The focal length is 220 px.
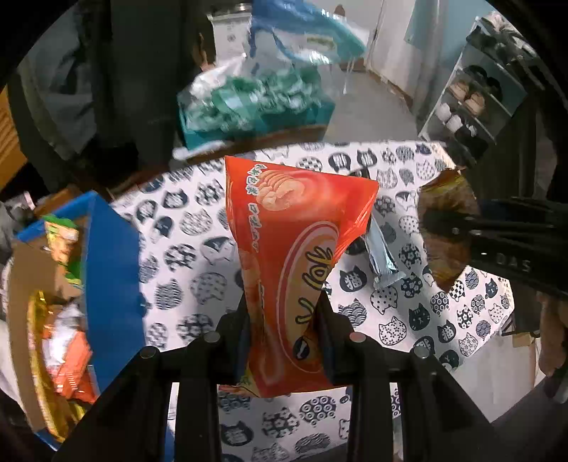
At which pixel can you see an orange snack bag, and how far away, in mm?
(294, 256), 95 mm

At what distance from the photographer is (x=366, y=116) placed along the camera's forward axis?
40.12 inches

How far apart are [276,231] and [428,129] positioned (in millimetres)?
1340

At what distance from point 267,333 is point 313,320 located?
0.022m

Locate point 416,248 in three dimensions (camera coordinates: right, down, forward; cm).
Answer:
(20.8, 1.3, 29.3)

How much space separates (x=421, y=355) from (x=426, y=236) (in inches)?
4.50

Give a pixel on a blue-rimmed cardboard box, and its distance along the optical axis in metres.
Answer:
(109, 263), 0.173 metres

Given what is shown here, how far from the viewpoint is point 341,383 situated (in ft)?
0.215

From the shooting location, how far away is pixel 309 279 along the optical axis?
9.5cm

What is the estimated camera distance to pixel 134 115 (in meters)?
0.277

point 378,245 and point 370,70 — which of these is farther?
point 370,70

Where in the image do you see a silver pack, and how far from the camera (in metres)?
[382,256], 0.259 metres

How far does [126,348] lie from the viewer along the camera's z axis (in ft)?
0.520

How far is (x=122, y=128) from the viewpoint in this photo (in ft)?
1.236

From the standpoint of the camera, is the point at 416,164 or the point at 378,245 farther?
the point at 416,164

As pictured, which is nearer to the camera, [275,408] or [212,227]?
[275,408]

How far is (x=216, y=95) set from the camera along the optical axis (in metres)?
0.328

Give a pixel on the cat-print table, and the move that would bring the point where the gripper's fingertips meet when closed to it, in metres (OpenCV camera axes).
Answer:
[185, 256], offset (-0.120, -0.014, 0.119)

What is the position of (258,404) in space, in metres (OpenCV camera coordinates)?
(-0.027, 0.182, 0.189)

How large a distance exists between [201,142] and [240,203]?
36.0cm

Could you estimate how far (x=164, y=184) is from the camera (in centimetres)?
28.3
